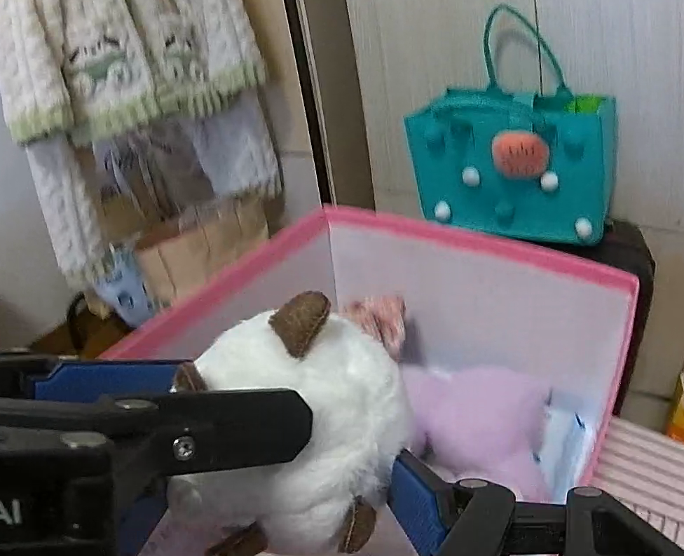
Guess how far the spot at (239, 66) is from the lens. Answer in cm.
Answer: 104.1 cm
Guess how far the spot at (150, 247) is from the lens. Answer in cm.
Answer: 122.5 cm
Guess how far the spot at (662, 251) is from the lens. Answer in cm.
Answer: 84.6 cm
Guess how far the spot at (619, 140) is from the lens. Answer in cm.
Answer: 79.9 cm
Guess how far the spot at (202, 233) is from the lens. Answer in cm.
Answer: 114.9 cm
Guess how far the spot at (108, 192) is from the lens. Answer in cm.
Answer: 143.2 cm
